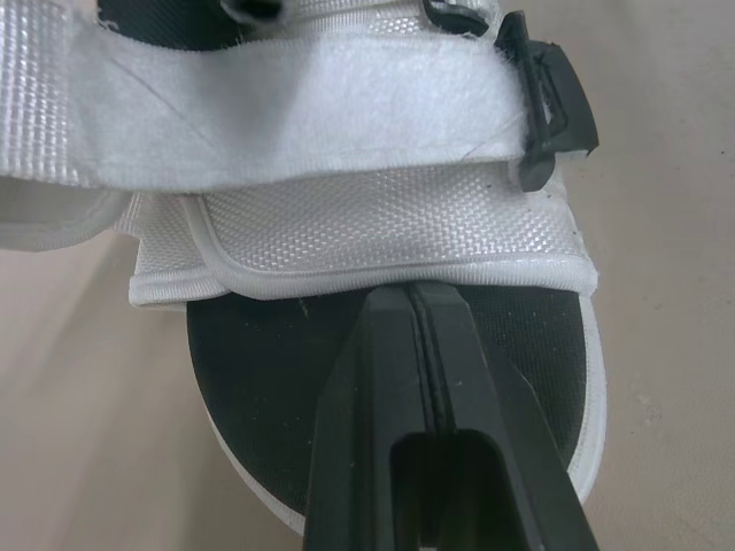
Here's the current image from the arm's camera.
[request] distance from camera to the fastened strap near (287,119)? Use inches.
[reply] 3.3
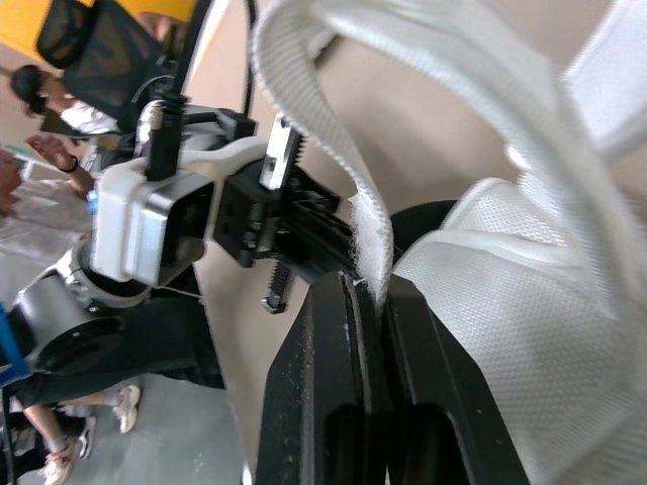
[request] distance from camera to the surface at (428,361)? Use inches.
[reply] 2.5
